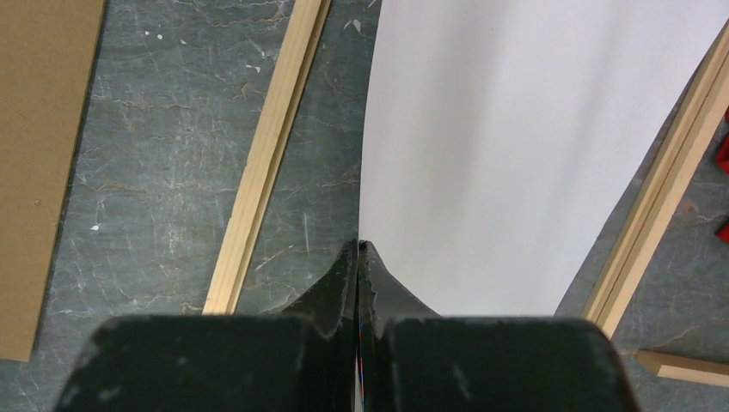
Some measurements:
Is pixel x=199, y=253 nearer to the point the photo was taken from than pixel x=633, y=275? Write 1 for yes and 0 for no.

1

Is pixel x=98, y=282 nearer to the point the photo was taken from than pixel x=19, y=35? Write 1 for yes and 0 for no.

0

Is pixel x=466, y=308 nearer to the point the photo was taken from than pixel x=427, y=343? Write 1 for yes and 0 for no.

0

